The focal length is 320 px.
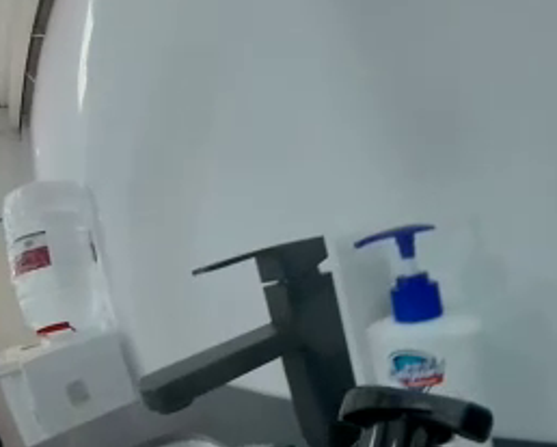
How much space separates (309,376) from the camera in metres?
0.217

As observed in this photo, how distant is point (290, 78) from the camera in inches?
12.35

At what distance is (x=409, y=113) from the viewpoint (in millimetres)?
223

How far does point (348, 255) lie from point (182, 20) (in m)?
0.443

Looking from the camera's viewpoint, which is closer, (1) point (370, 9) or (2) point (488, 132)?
(2) point (488, 132)

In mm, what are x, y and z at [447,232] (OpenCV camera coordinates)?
(117, 3, 206)

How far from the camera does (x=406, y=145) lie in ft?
0.742

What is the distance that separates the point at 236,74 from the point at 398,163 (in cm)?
23.7

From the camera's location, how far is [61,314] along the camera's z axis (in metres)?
0.862

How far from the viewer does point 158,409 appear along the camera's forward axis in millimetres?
163

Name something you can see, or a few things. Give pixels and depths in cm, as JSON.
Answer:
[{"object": "white bottle", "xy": [415, 340], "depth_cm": 15.3}, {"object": "tap", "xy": [301, 327], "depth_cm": 21.9}]

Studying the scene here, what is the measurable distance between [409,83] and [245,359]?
223 mm

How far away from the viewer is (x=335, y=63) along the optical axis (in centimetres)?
27.1

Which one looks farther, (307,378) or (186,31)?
(186,31)

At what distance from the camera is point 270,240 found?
35.4cm

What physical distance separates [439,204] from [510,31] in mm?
126

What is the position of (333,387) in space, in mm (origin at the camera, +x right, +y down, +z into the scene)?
(38, 123, 221)

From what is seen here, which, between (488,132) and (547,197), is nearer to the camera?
(547,197)
